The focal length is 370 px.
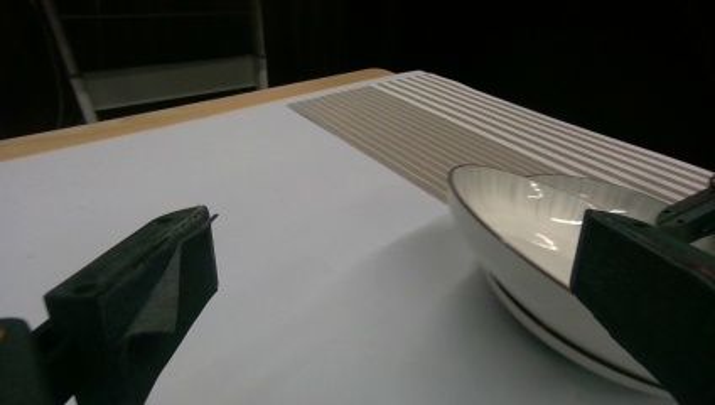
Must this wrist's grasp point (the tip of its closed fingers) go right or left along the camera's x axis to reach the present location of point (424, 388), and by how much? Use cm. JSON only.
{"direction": "right", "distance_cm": 2.5}

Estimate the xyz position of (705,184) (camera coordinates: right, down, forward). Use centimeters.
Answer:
(37.1, -1.8, 38.5)

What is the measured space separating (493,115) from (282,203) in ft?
1.10

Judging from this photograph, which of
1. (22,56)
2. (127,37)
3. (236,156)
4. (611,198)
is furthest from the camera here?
(127,37)

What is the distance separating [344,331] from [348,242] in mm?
77

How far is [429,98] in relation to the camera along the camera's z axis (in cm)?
53.2

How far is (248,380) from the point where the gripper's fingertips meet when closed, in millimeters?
129

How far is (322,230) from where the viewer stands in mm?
285

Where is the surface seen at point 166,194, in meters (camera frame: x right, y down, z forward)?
(-0.160, -0.006, 0.306)

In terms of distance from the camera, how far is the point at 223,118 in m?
0.43

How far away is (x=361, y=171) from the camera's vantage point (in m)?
0.36

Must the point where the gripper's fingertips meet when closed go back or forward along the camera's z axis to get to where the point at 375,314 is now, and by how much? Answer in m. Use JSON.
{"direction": "forward", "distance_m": 0.112}

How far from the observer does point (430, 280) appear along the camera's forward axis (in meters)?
0.25

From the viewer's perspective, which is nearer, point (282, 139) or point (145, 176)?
point (145, 176)

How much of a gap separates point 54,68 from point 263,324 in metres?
1.62

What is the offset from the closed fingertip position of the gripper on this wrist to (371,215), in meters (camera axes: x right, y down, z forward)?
(0.002, 0.004, 0.192)

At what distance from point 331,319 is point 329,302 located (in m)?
0.01

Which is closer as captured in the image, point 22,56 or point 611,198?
point 611,198

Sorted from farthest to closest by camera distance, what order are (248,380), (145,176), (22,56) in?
(22,56)
(145,176)
(248,380)

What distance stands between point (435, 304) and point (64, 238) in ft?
0.86

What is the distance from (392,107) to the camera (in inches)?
19.46

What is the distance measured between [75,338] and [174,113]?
0.46 meters

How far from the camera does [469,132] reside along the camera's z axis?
1.474 feet

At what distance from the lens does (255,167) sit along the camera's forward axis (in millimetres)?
351

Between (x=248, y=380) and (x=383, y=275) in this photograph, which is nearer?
(x=248, y=380)

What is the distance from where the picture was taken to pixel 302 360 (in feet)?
0.64

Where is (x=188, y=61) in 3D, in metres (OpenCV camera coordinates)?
(-0.740, -0.618, 1.598)
